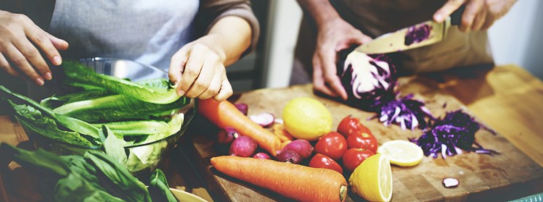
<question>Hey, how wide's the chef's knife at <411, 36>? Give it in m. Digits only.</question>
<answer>0.04</answer>
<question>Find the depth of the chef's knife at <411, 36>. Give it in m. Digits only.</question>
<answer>1.26</answer>
